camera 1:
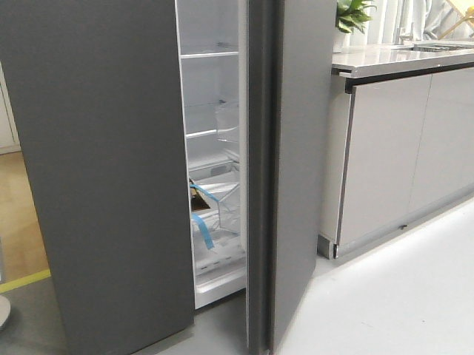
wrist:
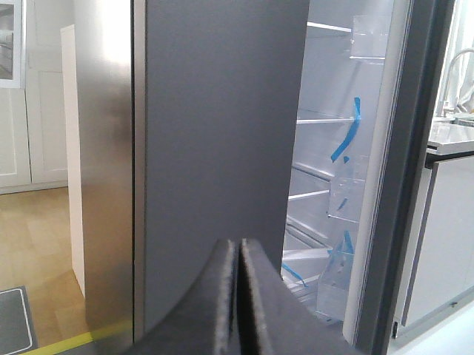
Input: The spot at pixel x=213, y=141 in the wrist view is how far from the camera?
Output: Approximately 70.3 cm.
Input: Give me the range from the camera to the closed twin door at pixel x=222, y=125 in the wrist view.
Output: The depth is 70.6 cm.
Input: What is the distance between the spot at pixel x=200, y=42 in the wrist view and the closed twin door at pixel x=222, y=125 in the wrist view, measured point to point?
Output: About 15.9 cm, straight-line.
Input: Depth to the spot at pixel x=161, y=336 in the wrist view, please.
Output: Roughly 6.1 cm.
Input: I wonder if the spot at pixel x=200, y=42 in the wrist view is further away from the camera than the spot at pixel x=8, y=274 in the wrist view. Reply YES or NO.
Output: NO
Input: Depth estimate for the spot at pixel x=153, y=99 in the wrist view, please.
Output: Estimated at 62.1 cm.
